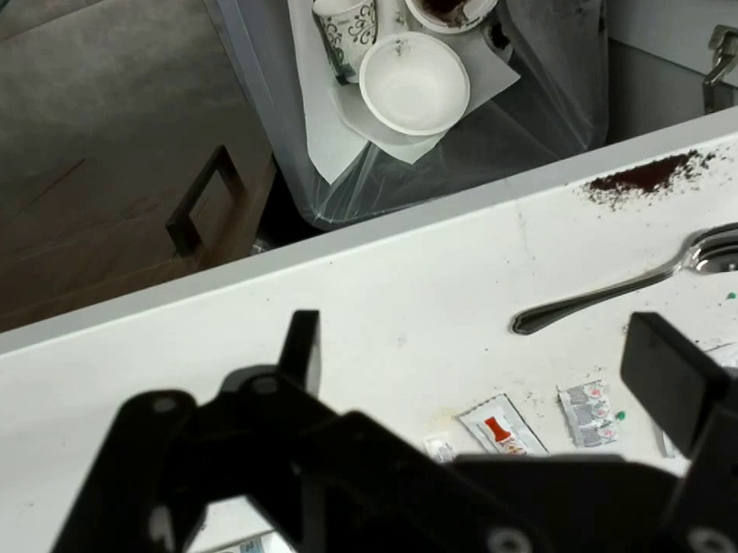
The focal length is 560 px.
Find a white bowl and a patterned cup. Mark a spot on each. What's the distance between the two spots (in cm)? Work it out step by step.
White bowl: at (414, 84), depth ≈ 80.5 cm
Patterned cup: at (350, 37), depth ≈ 78.2 cm
Gap across the image ≈ 10.8 cm
Depth gap = 80.5 - 78.2 = 2.3 cm
Straight-line distance = √(gap across the image² + depth gap²) = √(10.8² + 2.3²) = 11.0 cm
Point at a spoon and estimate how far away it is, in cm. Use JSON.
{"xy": [667, 270], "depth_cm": 39.3}
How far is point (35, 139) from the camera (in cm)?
119.3
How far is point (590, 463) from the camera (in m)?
0.096
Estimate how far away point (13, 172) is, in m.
1.222
